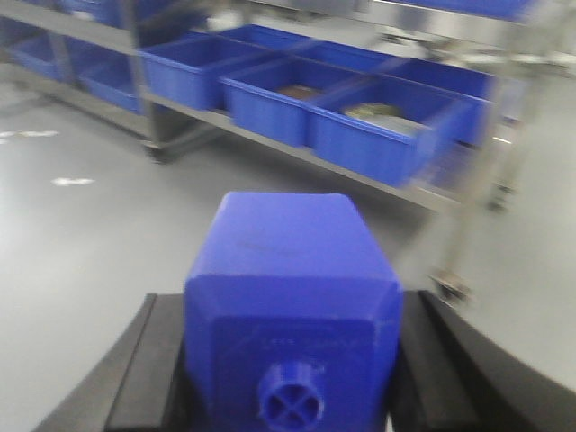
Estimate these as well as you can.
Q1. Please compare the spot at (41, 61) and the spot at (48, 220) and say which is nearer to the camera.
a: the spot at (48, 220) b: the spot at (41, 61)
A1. a

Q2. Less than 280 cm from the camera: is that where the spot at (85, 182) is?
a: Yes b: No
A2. a

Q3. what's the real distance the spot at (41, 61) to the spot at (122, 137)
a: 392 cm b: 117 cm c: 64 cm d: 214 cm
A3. c

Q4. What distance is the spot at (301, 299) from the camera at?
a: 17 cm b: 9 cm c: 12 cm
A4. b

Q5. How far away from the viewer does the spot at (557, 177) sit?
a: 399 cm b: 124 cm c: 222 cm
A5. c

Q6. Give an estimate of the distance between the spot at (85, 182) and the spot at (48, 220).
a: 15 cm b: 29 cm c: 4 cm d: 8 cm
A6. b

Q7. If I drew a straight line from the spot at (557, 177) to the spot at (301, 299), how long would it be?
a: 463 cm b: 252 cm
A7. b

